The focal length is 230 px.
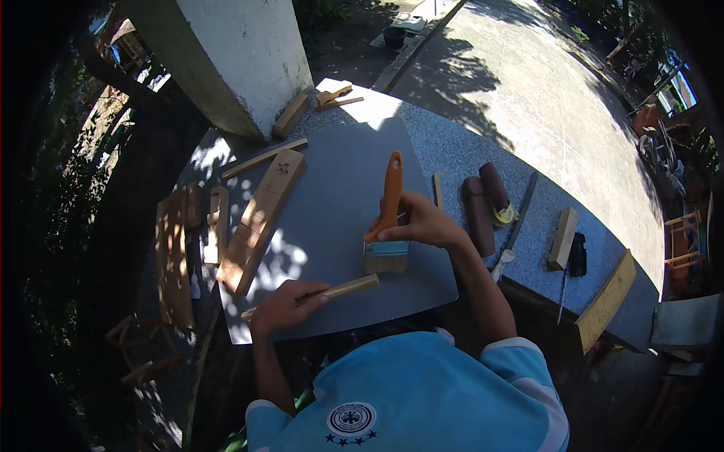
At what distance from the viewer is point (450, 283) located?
396 millimetres

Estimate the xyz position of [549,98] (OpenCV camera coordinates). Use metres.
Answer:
(2.020, -1.511, 1.731)

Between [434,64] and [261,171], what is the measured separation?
6.880 feet

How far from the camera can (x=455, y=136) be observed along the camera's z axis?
490 millimetres

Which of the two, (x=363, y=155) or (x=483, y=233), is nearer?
(x=483, y=233)

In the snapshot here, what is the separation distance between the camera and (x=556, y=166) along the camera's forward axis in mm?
1547

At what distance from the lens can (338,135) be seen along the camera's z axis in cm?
47.8

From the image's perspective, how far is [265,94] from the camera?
377 mm

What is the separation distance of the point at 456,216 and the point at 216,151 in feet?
2.006

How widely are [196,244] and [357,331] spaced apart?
16.63 inches

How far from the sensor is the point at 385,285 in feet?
1.276

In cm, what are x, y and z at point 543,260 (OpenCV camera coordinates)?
(39.9, 7.0, 43.1)

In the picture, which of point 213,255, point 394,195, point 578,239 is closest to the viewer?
point 394,195

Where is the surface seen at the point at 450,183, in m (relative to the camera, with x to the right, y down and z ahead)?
(0.165, -0.101, 0.465)

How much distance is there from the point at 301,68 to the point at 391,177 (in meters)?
0.398

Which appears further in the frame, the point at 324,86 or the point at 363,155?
the point at 324,86

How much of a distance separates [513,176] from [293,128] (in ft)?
1.763

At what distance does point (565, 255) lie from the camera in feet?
1.294

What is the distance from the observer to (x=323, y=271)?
0.458m

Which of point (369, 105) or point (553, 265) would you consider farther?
point (369, 105)

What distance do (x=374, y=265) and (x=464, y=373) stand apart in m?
0.207

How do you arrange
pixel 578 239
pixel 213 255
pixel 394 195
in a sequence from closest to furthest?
pixel 394 195, pixel 213 255, pixel 578 239

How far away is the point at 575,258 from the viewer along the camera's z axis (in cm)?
42.3
